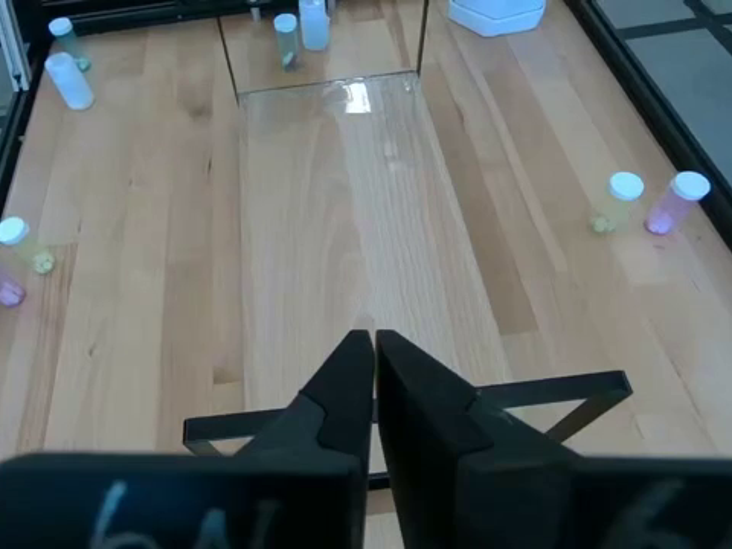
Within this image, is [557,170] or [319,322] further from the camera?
[557,170]

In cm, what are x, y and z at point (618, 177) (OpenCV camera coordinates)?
(21.8, -8.4, 44.6)

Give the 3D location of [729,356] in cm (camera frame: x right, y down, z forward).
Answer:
(29.5, 6.6, 42.6)

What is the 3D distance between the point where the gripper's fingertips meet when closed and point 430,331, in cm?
28.3

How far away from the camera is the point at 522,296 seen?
454 mm

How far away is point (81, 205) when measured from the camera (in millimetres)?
510

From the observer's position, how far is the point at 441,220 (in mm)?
443

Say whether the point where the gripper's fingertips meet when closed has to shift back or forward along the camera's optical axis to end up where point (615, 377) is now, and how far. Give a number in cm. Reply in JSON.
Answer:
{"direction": "forward", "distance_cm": 12.4}

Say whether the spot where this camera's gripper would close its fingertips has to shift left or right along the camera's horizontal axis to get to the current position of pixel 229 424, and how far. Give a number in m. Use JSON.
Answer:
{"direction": "left", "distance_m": 0.062}

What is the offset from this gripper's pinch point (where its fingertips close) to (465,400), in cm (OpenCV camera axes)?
(1.4, 0.1, -3.5)

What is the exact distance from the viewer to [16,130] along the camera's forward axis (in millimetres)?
575

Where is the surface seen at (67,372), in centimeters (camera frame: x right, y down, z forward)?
(-26.4, 8.7, 41.3)

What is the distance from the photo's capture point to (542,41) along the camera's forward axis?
25.32 inches

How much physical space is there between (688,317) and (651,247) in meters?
0.07

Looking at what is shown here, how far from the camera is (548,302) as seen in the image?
45.2cm

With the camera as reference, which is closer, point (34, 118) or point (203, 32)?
point (34, 118)

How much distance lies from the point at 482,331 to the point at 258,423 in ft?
0.71

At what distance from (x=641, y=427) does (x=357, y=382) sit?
392 mm

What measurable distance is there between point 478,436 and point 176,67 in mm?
693

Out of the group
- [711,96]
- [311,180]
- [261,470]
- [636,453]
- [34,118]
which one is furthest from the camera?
[711,96]

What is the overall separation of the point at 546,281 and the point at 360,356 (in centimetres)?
40.4

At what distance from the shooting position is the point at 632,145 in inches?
21.61

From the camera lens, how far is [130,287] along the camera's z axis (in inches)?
17.98

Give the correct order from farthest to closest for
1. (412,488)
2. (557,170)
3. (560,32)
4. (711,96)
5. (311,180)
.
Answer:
(711,96) → (560,32) → (557,170) → (311,180) → (412,488)

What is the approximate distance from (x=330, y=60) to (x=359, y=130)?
18.8 cm

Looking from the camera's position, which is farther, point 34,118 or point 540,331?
point 34,118

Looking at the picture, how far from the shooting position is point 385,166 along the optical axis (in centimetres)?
47.7
